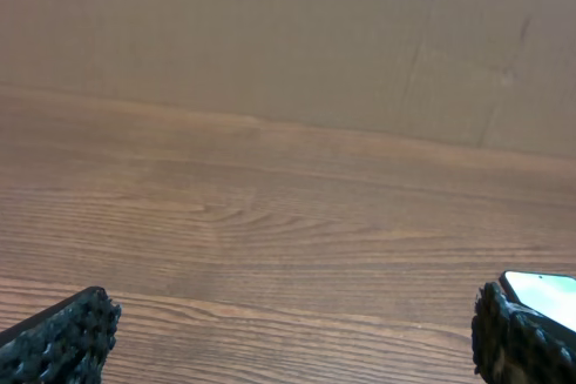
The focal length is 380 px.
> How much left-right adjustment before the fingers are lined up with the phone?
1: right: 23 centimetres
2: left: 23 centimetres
1
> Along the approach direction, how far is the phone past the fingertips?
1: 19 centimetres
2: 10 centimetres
1
